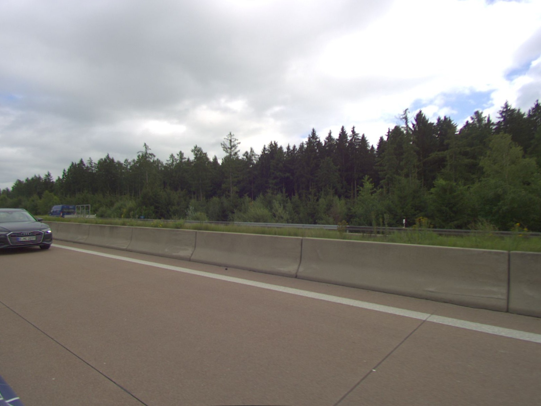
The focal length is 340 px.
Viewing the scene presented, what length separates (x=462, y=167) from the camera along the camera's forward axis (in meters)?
66.0

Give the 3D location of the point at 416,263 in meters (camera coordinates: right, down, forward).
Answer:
(2.39, 0.97, 5.70)

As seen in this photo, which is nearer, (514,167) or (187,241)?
(187,241)

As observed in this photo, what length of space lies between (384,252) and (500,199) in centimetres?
3392

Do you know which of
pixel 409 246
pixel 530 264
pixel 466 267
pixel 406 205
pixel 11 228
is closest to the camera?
pixel 530 264

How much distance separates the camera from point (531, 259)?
481cm

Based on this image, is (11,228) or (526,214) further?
(526,214)

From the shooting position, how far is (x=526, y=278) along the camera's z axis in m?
4.78

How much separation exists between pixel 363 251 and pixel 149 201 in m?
77.5

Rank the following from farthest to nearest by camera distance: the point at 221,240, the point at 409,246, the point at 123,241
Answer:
1. the point at 123,241
2. the point at 221,240
3. the point at 409,246

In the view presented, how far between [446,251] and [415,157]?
74.9m

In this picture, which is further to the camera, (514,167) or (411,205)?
(411,205)

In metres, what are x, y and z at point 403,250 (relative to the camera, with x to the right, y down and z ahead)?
(2.25, 0.78, 5.86)

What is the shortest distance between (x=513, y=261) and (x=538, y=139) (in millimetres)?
76457

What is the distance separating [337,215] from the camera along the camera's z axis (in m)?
49.3

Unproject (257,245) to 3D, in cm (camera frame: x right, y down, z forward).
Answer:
(-32, 96, 784)

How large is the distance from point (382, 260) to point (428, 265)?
0.74m

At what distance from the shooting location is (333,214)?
164ft

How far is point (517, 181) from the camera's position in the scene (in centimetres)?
3260

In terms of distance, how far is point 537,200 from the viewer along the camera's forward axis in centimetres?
3109

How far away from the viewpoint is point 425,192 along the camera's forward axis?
40576 mm

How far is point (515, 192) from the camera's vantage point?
3124 centimetres

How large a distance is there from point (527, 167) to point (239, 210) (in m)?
39.3
